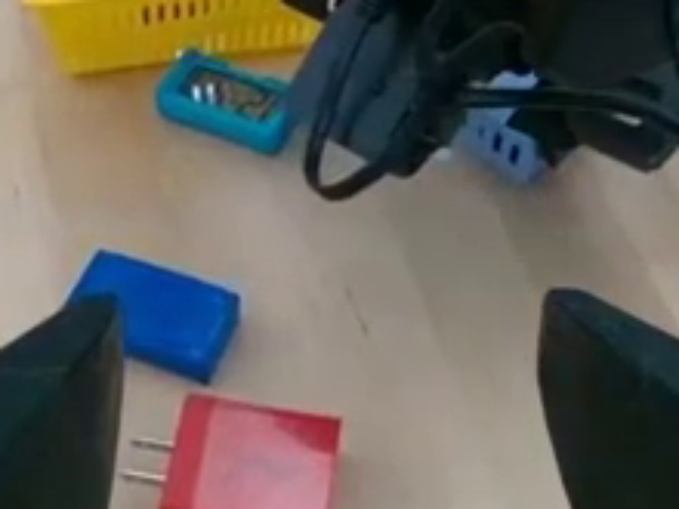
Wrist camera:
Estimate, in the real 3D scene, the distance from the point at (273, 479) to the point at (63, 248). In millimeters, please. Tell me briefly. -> Measured in 3D, the distance from the point at (273, 479) to the point at (63, 248) is 145 mm.
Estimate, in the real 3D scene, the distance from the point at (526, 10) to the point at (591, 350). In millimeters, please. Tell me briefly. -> Measured in 3D, the distance from the point at (526, 10) to the point at (591, 350) is 219 mm.
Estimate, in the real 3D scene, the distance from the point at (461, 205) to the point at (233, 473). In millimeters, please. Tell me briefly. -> Measured in 3D, the distance from the point at (461, 205) to the point at (233, 473) is 169 mm.
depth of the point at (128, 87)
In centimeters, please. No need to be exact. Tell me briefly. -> From the lens, the point at (128, 87) is about 47 cm away.
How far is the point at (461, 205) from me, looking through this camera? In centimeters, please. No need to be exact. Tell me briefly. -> The point at (461, 205) lies at roughly 44 cm from the camera.
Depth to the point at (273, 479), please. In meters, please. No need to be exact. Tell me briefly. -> The estimated depth of the point at (273, 479) from the camera is 0.33 m.
